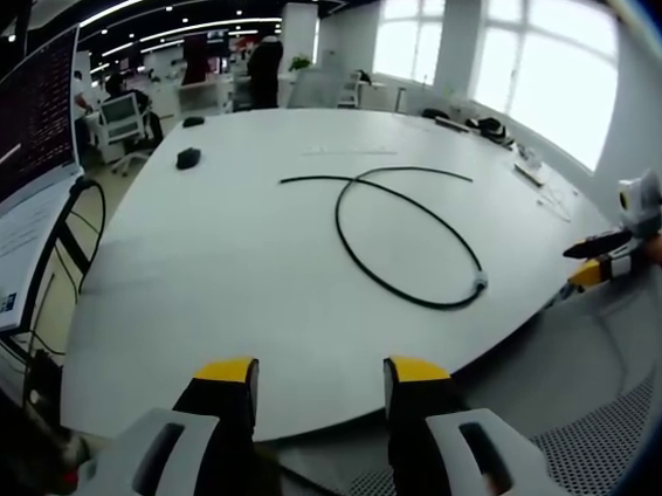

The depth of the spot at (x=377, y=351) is 24.4 centimeters.
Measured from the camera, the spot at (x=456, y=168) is 66.6 centimeters away.
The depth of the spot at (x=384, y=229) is 40.0 centimeters.
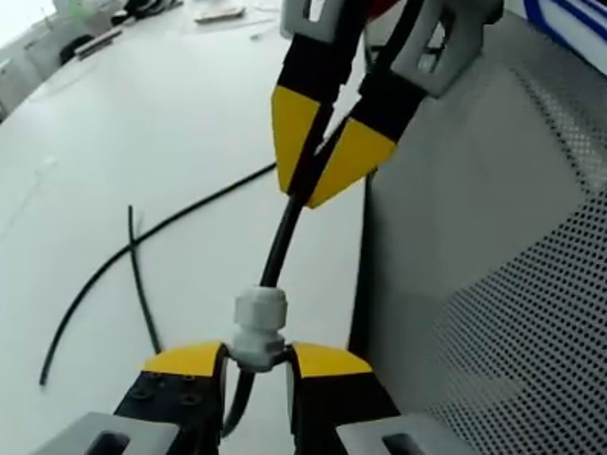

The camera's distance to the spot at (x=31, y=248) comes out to 35.5 centimeters.
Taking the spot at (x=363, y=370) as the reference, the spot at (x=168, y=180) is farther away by 31.8 centimeters.
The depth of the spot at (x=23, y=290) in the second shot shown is 31.0 centimeters.
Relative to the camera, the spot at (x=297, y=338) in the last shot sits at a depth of 27.0 centimeters.
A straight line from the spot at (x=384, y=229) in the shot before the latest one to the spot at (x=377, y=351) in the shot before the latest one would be 21.3 centimeters long.
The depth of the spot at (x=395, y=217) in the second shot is 30.8 centimeters.
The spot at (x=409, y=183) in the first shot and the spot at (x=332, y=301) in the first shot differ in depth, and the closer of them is the spot at (x=332, y=301) in the first shot.
